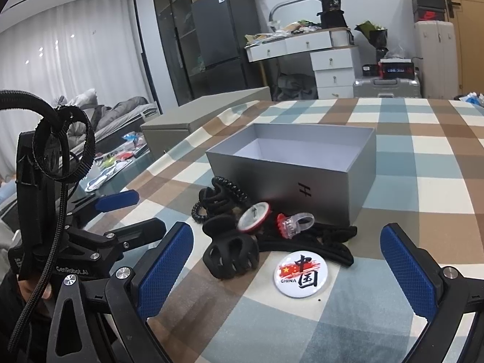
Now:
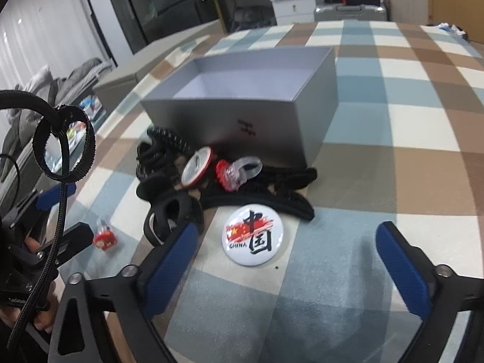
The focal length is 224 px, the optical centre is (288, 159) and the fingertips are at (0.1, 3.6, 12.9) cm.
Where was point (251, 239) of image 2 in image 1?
[300, 276]
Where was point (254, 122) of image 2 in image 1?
[311, 186]
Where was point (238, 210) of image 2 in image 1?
[290, 254]
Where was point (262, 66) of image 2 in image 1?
[313, 139]
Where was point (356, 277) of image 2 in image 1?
[383, 310]
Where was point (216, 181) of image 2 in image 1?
[273, 230]
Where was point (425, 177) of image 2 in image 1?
[443, 235]
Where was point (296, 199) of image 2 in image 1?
[340, 249]
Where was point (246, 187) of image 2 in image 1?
[298, 237]
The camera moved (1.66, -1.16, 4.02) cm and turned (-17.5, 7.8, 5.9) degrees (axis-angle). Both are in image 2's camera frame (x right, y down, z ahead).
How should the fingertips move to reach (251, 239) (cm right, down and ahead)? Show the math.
Same point in image 1: (300, 276)
Lens distortion: too large to triangulate
Depth ≈ 13.4 cm
Right of the camera ≈ -2.3 cm
Down from the camera ≈ 5.0 cm
Offset = (right, down, depth) − fingertips = (-2.3, 5.0, 13.4) − (0.1, 3.6, 12.9) = (-2.4, 1.4, 0.5) cm
Between the fingers? maybe
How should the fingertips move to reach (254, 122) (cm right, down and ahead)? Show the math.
Same point in image 1: (311, 186)
Lens distortion: small
With the camera's turn undone = (311, 186) rotated by (17.5, -7.8, -5.9) degrees = (279, 116)
Parallax in x = 279 − 254 = 25 px
Pixels from centre = 279 − 288 = -9 px
Depth = (focal length × move right − pixels from centre × move ahead) / parallax = (224 × 1.66 − (-9) × 4.02) / 25 = (371.84 − (-36.18)) / 25 = 408.02 / 25 = 16.3 cm
Right of the camera = (x − centre x) × depth / focal length = (254 − 288) × 16.3 / 224 = -2.5 cm
Down from the camera = (y − centre y) × depth / focal length = (122 − 159) × 16.3 / 224 = -2.7 cm
Offset = (right, down, depth) − fingertips = (-2.5, -2.7, 16.3) − (0.1, 3.6, 12.9) = (-2.6, -6.3, 3.4) cm
Between the fingers? no
